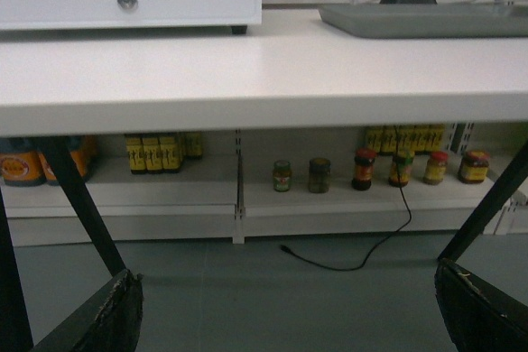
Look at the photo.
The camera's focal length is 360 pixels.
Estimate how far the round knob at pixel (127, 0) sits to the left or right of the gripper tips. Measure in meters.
0.14 left
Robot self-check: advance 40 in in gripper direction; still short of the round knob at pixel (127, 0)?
nope
